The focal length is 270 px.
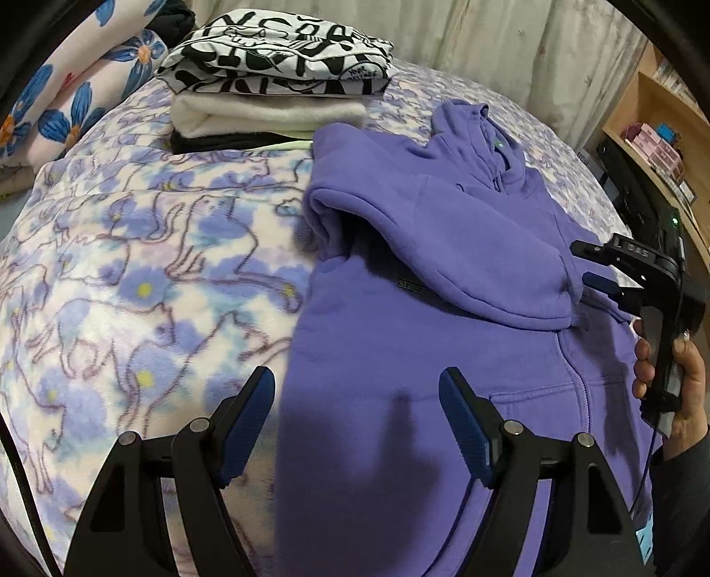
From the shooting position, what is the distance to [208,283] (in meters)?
0.180

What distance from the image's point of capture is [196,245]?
0.194 metres

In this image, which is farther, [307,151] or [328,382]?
[307,151]

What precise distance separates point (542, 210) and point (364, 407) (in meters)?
0.395

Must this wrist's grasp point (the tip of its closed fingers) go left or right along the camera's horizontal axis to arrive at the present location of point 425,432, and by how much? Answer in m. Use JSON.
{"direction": "right", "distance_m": 0.042}

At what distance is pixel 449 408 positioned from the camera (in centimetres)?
9.7

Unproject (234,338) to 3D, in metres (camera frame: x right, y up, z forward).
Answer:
(-0.078, -0.024, 0.167)

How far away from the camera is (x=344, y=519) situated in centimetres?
11.0

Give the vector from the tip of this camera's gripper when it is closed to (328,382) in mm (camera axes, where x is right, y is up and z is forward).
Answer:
(-14, -12, 23)

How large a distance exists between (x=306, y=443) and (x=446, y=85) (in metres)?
0.998

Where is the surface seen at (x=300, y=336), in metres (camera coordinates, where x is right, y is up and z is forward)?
(-0.033, -0.022, 0.167)

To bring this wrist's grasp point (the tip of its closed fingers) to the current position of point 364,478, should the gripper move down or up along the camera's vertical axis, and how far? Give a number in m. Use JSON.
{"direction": "down", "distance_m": 0.060}

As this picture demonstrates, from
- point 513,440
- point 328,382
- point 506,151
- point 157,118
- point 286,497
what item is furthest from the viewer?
point 506,151

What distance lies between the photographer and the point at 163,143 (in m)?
0.267

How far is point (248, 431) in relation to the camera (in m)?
0.083

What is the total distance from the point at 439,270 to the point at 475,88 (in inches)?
43.10

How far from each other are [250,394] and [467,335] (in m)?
0.158

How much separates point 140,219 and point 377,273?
22.6 cm

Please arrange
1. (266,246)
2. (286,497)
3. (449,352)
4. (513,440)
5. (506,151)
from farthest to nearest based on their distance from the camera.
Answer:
(506,151) > (266,246) > (449,352) > (286,497) > (513,440)

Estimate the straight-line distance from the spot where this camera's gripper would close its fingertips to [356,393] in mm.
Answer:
29

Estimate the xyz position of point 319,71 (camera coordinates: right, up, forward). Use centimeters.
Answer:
(-3.8, 25.3, 22.1)

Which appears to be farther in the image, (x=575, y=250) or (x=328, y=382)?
(x=575, y=250)

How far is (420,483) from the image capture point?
0.416 feet

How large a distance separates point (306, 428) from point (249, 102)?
343 millimetres

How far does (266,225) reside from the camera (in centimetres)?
22.1

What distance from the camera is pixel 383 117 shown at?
390 mm

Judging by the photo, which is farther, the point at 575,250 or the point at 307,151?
the point at 307,151
